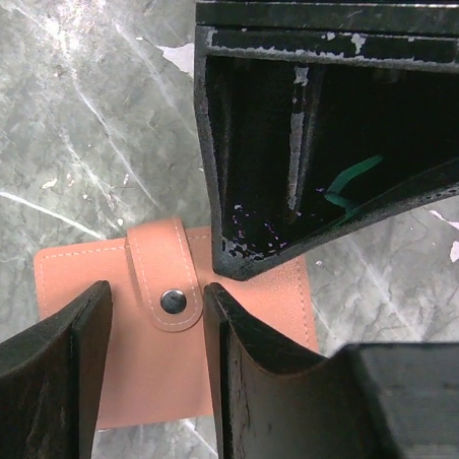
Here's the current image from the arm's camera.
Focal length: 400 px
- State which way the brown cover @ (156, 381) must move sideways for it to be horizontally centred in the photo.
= right
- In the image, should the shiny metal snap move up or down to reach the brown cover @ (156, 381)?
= down
